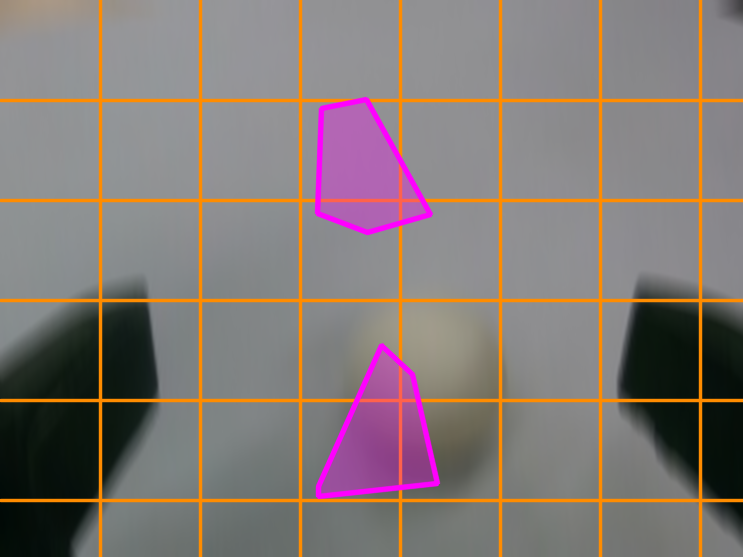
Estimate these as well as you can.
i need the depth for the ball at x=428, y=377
111 mm
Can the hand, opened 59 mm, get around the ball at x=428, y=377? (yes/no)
yes
